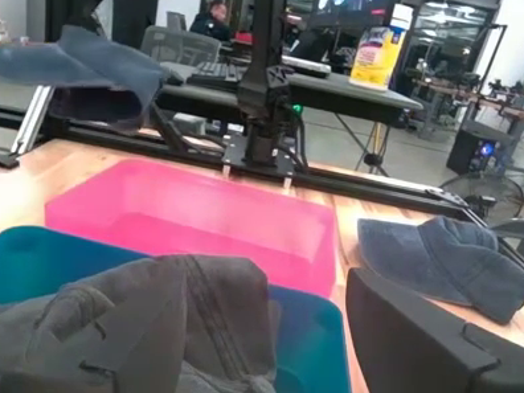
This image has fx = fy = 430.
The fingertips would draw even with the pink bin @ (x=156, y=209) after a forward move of 386 mm.
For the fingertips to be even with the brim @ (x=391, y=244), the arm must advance 365 mm.
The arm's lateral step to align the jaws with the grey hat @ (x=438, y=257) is 225 mm right.
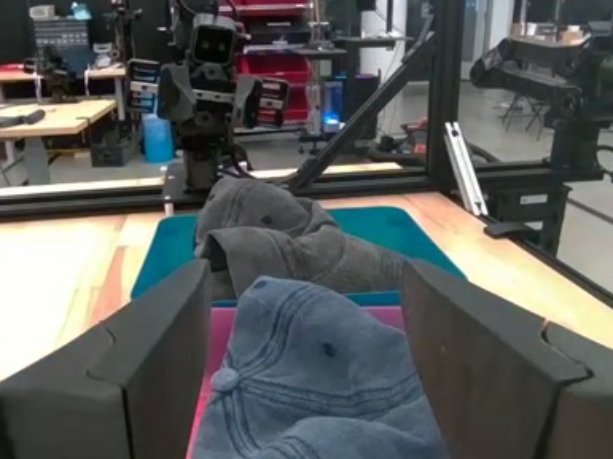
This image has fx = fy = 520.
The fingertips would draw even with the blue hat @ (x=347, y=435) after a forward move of 80 mm.
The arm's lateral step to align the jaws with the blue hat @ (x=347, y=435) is 27 mm right.
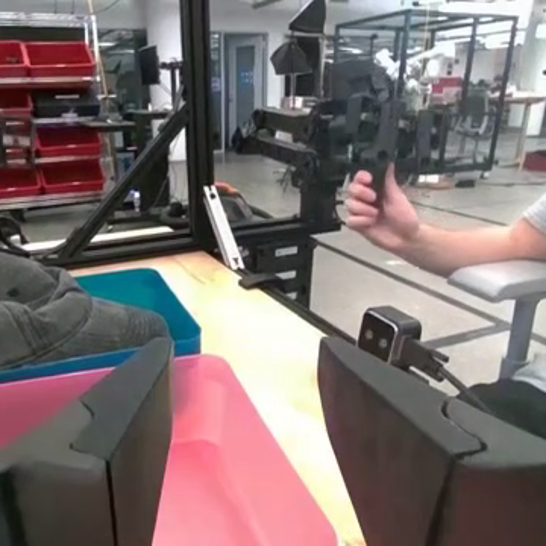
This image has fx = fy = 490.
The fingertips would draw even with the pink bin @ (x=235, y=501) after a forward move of 154 mm.
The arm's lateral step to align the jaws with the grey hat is 152 mm left.
